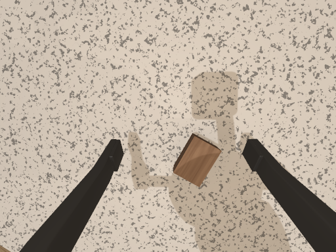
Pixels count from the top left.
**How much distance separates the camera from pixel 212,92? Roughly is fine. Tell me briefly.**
Its depth is about 128mm.

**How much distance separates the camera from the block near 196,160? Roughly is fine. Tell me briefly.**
Its depth is about 118mm.

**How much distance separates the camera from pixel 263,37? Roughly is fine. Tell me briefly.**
Its depth is about 120mm.

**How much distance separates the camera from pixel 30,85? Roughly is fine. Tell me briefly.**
Its depth is about 137mm.

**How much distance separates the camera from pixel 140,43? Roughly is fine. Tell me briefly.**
Its depth is about 127mm.

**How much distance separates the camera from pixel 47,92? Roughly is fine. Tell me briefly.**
Its depth is about 137mm.

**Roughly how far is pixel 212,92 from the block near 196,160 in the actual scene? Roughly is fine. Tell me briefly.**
About 61mm, straight-line.

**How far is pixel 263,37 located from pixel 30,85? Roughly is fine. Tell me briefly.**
Looks like 217mm.

